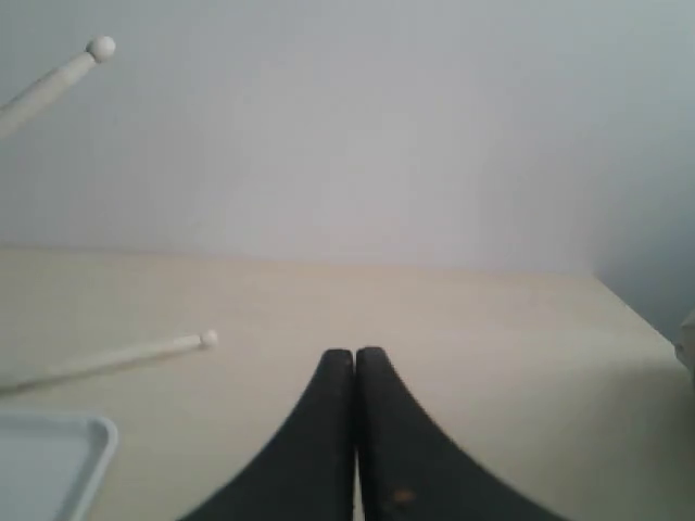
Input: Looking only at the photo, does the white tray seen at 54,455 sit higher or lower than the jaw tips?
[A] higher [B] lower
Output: B
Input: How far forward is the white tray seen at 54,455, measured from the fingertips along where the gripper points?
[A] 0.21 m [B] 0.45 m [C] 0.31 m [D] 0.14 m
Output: A
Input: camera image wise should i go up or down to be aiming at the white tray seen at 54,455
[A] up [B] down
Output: B
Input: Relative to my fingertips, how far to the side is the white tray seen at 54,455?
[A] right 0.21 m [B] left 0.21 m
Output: B
